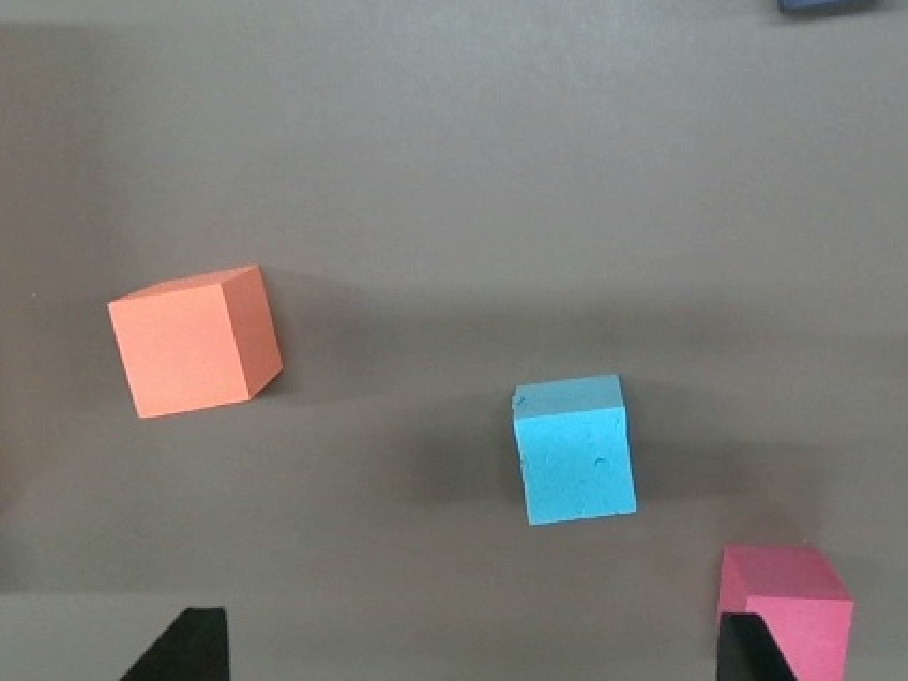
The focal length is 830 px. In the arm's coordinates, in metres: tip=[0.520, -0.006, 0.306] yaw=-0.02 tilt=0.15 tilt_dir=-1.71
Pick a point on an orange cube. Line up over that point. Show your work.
Orange cube: pixel (195, 335)
Going straight down, the gripper lands at: (520, 294)
Error right in the image ≈ -0.162 m
Error up in the image ≈ -0.005 m
Image right, in the arm's axes = (cos(yaw), sin(yaw)) = (cos(-0.02), sin(-0.02)) = (1.000, -0.020)
Image up, in the arm's axes = (-sin(yaw), cos(yaw)) = (0.020, 1.000)
Move = error right * image right + error up * image up = -0.162 * (1.000, -0.020) + (-0.005) * (0.020, 1.000) = (-0.162, -0.002) m
New position = tip + move = (0.520, -0.006) + (-0.162, -0.002) = (0.358, -0.008) m
Length of the move = sqrt((-0.162)^2 + (-0.002)^2) = 0.162 m
Lined up already (within 0.02 m)? 0.162 >= 0.02, so no
